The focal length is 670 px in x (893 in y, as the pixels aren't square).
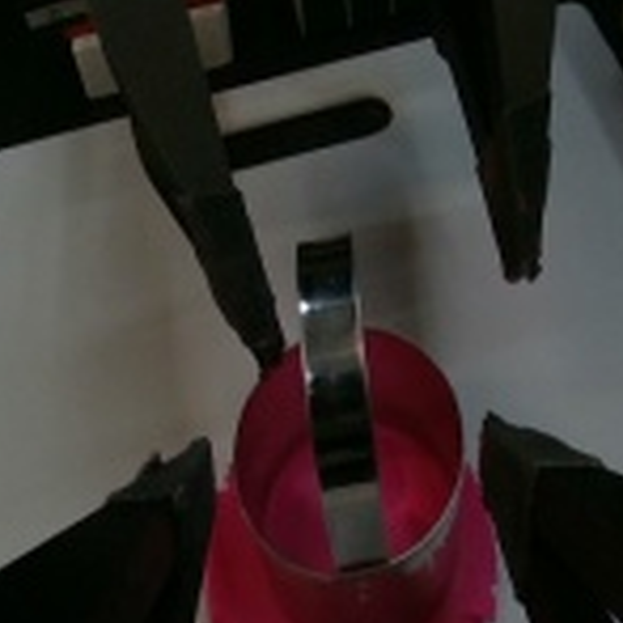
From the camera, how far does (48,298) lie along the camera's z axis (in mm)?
265

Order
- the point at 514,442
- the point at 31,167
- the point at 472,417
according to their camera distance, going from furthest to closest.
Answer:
the point at 31,167 > the point at 472,417 > the point at 514,442

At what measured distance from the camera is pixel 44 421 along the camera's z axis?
233 millimetres

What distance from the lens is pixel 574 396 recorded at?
0.698 ft

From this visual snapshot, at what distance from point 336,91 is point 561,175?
104mm

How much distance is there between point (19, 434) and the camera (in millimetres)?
231

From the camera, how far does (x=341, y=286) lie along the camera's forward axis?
14.1 cm

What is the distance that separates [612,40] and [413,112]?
9.6cm

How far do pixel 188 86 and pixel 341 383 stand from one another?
2.19 inches

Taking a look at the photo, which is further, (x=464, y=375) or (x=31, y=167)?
(x=31, y=167)

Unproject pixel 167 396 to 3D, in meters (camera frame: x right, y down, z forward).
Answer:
(-0.051, 0.023, 0.232)

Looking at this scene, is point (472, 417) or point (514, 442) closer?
point (514, 442)

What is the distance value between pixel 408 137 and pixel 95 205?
0.451ft

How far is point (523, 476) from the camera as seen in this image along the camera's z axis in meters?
0.120

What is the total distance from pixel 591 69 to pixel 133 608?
0.277 m

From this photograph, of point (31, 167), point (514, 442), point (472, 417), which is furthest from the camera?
point (31, 167)

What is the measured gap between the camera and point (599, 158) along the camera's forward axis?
0.269 metres

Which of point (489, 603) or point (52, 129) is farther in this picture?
point (52, 129)

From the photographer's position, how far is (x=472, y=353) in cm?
22.6

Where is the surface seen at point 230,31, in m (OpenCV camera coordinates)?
(-0.041, -0.106, 0.347)

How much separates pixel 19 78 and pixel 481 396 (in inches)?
10.80

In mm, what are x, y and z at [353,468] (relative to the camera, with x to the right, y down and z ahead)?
(9, 26, 142)

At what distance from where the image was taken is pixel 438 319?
9.27 inches
